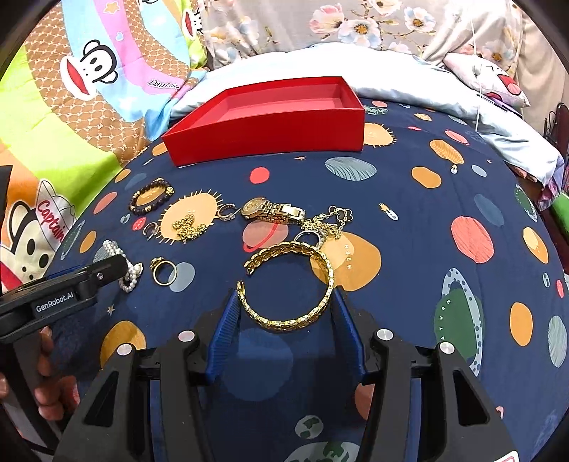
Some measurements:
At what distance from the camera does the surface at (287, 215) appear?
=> 6.5 inches
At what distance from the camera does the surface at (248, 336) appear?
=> 4.6 inches
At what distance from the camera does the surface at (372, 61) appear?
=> 24.8 inches
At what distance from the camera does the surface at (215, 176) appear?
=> 8.9 inches
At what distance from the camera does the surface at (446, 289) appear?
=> 4.5 inches
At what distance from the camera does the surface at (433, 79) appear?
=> 18.5 inches
